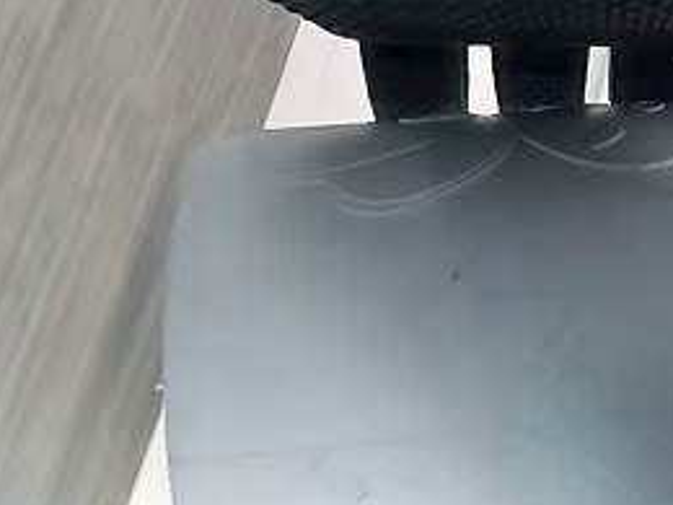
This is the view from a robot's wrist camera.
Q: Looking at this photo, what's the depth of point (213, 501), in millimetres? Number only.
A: 88
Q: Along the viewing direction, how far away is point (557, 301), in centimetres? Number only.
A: 8.1
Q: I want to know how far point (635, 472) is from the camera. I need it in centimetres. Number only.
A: 7.4
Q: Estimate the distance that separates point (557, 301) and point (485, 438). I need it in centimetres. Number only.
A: 1.6
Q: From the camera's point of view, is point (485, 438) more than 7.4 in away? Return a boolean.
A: False
